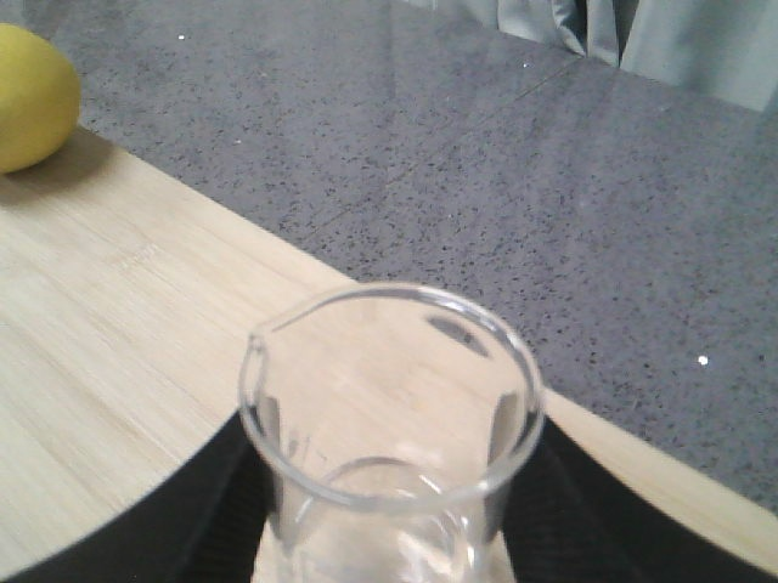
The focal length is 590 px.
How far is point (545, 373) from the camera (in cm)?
23.1
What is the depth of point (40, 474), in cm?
17.4
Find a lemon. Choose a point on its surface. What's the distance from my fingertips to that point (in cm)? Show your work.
Where the fingertips would meet: pixel (396, 440), depth ~ 11.7 cm
Lemon: pixel (39, 79), depth ~ 25.5 cm
Forward = object depth - fingertip depth = 25.5 - 11.7 = 13.8 cm
Right of the fingertips ~ -15.1 cm
Down from the fingertips ~ -11.6 cm
Distance = sqrt(forward**2 + right**2 + down**2) = sqrt(13.8**2 + (-15.1)**2 + (-11.6)**2) = 23.5 cm
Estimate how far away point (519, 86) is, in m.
0.429
